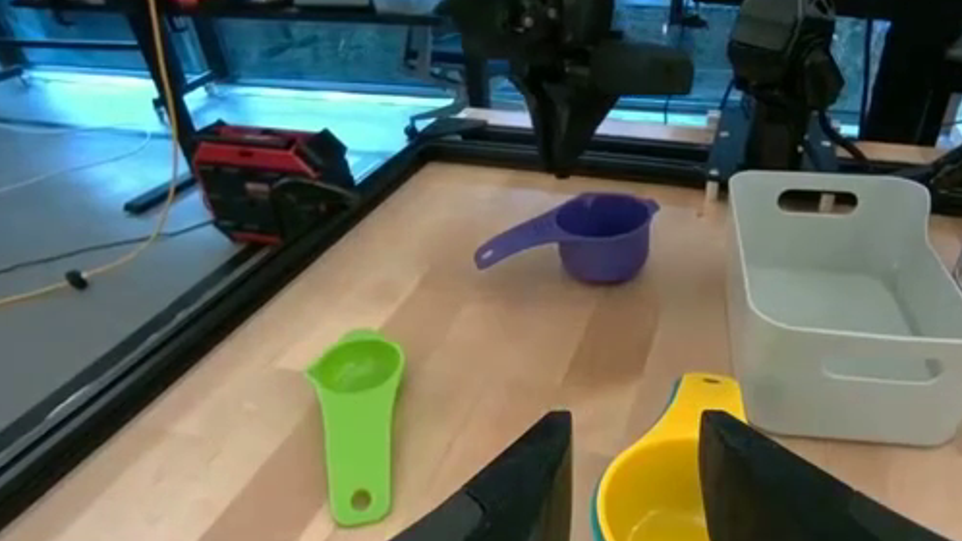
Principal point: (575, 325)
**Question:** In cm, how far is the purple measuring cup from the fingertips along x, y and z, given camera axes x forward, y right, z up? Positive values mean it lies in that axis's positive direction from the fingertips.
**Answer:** (39.3, -0.9, 9.9)

